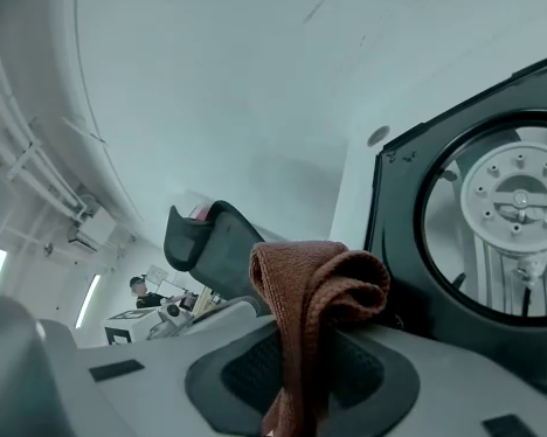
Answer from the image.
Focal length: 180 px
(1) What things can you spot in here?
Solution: A brown cloth, dark pads, a dark frame with a round window, a black curved object, white walls, pipes and a person in a dark cap.
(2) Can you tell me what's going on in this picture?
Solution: A brown cloth is bunched up near dark gripper-like pads in a tilted view of a white room, with a dark-framed round window on the right and a person in the background.
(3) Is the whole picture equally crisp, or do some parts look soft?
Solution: Some parts look soft, especially the distant background and the pale shape at the lower left edge.
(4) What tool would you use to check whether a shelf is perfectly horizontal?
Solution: A spirit level
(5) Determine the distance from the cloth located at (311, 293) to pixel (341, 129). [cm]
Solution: 56.1
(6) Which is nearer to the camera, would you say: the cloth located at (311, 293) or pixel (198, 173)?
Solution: cloth located at (311, 293)
